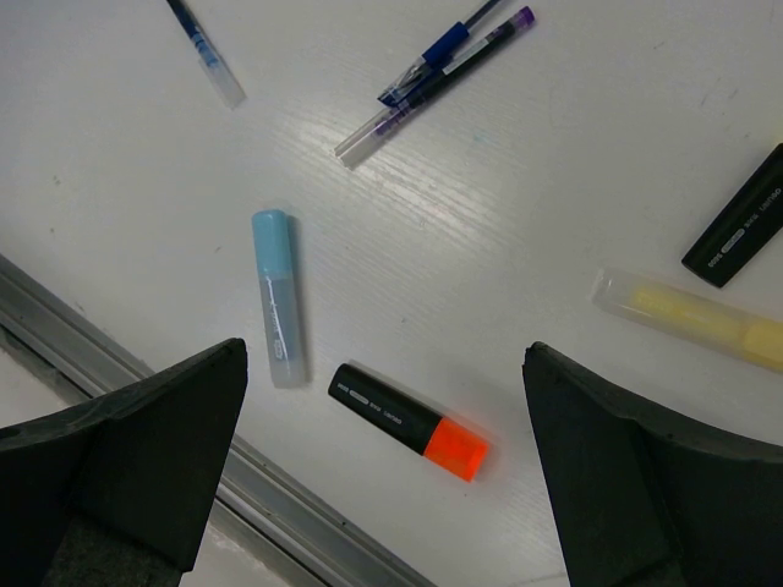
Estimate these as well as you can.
- Tell me the actual length of the orange-capped highlighter near (436, 437). I need it in millimetres. Reply in plain English.
- 103 mm.
- Determine whether the orange-capped highlighter near (436, 437) is wider than 10 mm. True or false?
- true
- What's the z-distance of the yellow-capped highlighter near (751, 336) from the camera? I need it in millimetres. Reply in plain English.
- Somewhere near 238 mm.
